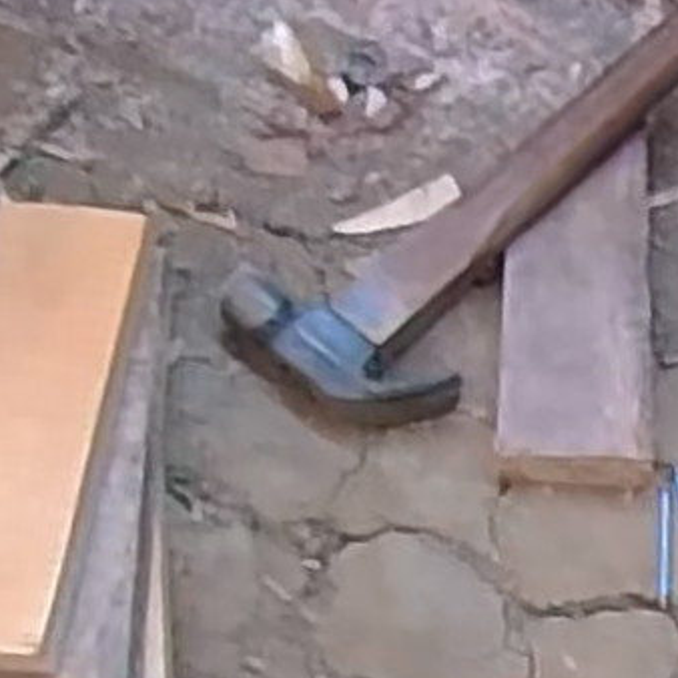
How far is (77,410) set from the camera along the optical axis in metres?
0.544

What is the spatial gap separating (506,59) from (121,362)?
0.255 metres

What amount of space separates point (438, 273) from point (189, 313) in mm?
105

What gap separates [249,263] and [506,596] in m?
0.180

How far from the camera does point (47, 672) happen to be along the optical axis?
50.9 centimetres

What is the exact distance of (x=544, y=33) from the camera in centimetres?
71.9

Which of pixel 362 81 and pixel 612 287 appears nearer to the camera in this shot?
pixel 612 287

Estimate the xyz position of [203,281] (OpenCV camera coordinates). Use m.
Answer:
(-0.056, -0.024, 0.638)

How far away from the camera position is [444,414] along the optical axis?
60.7 centimetres

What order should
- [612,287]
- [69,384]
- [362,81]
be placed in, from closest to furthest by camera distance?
[69,384], [612,287], [362,81]

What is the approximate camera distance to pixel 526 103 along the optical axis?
69.2cm

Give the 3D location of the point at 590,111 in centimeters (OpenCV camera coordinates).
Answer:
(10.6, -9.6, 63.5)

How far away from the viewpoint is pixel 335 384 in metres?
0.583

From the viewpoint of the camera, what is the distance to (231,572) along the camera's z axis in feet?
1.869

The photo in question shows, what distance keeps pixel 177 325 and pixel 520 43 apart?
0.220 metres

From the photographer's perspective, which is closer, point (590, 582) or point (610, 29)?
point (590, 582)

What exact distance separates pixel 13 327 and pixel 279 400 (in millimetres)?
110

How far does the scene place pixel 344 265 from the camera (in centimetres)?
64.5

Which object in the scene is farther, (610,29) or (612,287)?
(610,29)

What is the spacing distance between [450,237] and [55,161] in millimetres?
182

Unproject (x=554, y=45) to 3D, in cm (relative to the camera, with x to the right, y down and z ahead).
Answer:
(10.2, -13.9, 71.4)

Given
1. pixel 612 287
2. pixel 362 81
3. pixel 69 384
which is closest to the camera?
pixel 69 384

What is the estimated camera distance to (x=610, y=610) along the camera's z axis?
56.3 cm
